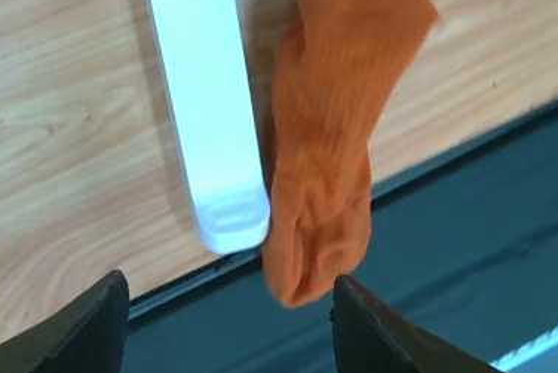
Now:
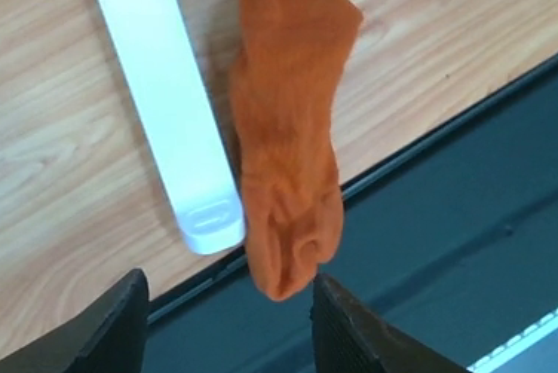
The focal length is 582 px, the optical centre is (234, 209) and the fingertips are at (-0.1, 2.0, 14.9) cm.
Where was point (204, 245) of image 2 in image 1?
[221, 244]
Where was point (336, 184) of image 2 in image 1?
[367, 189]
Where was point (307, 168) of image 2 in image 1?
[345, 172]
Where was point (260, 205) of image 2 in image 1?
[291, 209]
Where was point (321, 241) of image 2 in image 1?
[346, 251]
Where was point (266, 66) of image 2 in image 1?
[325, 57]
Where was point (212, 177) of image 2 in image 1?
[241, 171]
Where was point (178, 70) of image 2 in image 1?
[222, 46]
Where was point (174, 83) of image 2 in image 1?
[214, 60]
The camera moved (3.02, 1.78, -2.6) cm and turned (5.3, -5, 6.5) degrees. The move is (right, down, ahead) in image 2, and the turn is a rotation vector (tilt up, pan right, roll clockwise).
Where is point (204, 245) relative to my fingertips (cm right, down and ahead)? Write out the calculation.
In image 1: (221, 244)
Lens distortion: small
Corrected for the turn = (221, 244) rotated by (-5.3, 5, -6.5) degrees = (279, 297)
Parallax in x = 279 - 204 = 75 px
Pixels from centre = 279 - 234 = 45 px
Depth = (focal length * move right - pixels from centre * move ahead) / parallax = (582 * 3.02 - 45 * (-2.6)) / 75 = (1757.64 - (-117)) / 75 = 1874.64 / 75 = 25.0 cm
Right of the camera = (x - centre x) * depth / focal length = (204 - 234) * 25.0 / 582 = -1.3 cm
Down from the camera = (y - centre y) * depth / focal length = (245 - 209) * 25.0 / 582 = 1.5 cm
From the fingertips = (right, down, depth) - fingertips = (-1.3, 1.5, 25.0) - (-0.1, 2.0, 14.9) = (-1.2, -0.5, 10.1) cm
Between the fingers? no
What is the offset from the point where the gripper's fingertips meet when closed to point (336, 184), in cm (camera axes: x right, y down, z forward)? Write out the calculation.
In image 1: (367, 189)
Lens distortion: small
Corrected for the turn = (367, 189) rotated by (-5.3, 5, -6.5) degrees = (421, 225)
Parallax in x = 421 - 336 = 85 px
Pixels from centre = 421 - 234 = 187 px
Depth = (focal length * move right - pixels from centre * move ahead) / parallax = (582 * 3.02 - 187 * (-2.6)) / 85 = (1757.64 - (-486.2)) / 85 = 2243.84 / 85 = 26.4 cm
Right of the camera = (x - centre x) * depth / focal length = (336 - 234) * 26.4 / 582 = 4.6 cm
Down from the camera = (y - centre y) * depth / focal length = (184 - 209) * 26.4 / 582 = -1.1 cm
From the fingertips = (right, down, depth) - fingertips = (4.6, -1.1, 26.4) - (-0.1, 2.0, 14.9) = (4.7, -3.1, 11.5) cm
Between the fingers? no
